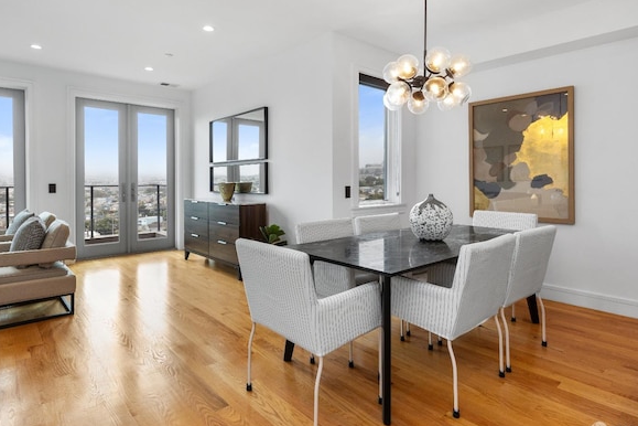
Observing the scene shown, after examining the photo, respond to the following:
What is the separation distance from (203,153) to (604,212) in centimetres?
507

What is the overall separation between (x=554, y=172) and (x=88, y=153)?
228 inches

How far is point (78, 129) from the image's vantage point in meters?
5.35

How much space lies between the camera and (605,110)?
11.0 feet

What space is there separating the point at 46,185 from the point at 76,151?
24.7 inches

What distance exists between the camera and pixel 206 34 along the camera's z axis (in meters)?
3.86

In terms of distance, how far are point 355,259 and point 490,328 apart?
5.35 feet

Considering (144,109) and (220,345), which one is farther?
(144,109)

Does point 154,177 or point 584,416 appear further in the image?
point 154,177

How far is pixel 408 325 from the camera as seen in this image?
2965mm

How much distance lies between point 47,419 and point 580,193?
4.18 meters

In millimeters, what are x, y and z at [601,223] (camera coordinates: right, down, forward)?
(2466, 90, 3455)

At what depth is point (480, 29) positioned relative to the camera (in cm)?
375

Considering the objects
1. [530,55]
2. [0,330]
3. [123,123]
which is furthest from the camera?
[123,123]

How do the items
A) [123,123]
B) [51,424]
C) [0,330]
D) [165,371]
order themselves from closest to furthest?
[51,424]
[165,371]
[0,330]
[123,123]

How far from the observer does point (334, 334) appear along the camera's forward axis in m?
1.77

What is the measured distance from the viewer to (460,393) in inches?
82.3

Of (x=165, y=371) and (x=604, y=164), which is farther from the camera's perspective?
(x=604, y=164)

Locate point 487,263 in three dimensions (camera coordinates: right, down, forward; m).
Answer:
(0.80, 0.24, 1.88)

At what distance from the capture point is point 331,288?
8.68 feet

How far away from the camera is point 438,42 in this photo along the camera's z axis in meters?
4.09

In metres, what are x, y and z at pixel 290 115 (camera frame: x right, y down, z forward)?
(-0.32, -1.09, 4.31)

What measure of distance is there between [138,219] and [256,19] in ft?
12.5
